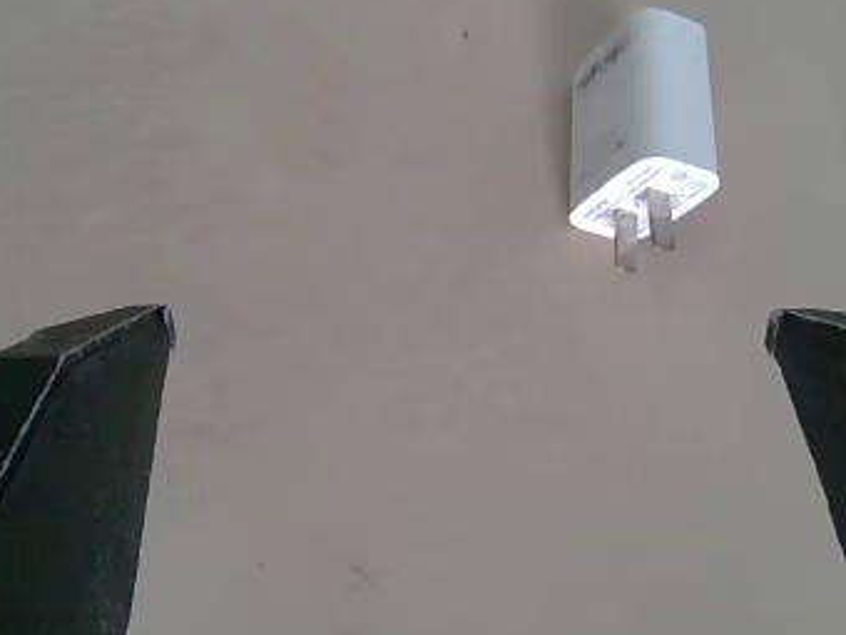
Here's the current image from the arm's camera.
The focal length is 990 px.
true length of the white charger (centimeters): 6.3
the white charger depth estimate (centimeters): 23.8
